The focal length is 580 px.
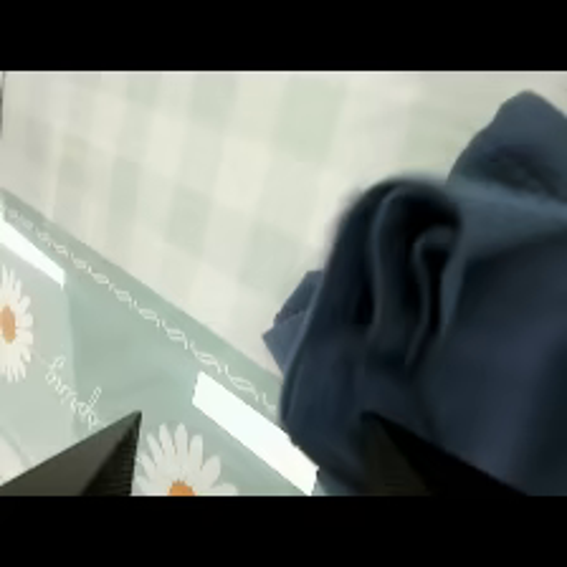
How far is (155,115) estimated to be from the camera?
388mm

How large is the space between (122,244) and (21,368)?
0.837 ft

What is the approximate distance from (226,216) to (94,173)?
16.2cm

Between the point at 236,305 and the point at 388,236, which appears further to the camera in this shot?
the point at 236,305

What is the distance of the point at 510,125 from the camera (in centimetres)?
22.0

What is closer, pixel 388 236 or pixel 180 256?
pixel 388 236

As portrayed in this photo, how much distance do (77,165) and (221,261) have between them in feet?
0.64

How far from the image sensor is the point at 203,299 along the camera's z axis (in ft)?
1.23

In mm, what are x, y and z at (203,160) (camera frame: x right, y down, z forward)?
(-26, -95, 358)

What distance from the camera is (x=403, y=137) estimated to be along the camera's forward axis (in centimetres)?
25.5

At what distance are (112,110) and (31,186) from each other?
161 mm

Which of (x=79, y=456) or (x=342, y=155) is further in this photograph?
(x=342, y=155)

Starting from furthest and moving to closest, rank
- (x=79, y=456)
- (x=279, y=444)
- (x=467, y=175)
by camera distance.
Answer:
1. (x=279, y=444)
2. (x=467, y=175)
3. (x=79, y=456)

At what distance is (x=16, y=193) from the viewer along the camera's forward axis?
1.884ft

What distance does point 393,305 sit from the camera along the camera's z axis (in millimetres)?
260

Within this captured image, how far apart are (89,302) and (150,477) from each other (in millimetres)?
153

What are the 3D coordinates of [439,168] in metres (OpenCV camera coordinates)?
(0.081, -0.062, 0.245)

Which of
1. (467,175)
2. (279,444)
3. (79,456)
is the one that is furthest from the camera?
(279,444)

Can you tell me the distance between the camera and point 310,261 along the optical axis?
0.30 m

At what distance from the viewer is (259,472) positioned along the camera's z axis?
35.3 cm

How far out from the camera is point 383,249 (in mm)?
257

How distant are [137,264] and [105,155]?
0.297 feet

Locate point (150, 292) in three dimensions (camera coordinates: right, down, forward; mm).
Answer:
(-69, -16, 419)
